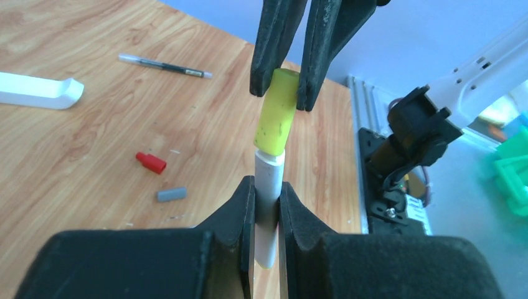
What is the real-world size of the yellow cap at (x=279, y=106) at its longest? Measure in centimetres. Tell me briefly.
The longest side of the yellow cap at (x=279, y=106) is approximately 3.0 centimetres.
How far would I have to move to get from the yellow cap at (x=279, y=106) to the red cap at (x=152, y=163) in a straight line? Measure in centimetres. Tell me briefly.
From the yellow cap at (x=279, y=106) to the red cap at (x=152, y=163) it is 25.5 centimetres.
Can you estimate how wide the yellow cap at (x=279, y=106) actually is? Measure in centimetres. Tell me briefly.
Side to side, the width of the yellow cap at (x=279, y=106) is about 1.1 centimetres.
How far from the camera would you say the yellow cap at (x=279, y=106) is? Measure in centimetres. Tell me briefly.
In camera coordinates, the yellow cap at (x=279, y=106) has a depth of 8.9 centimetres.
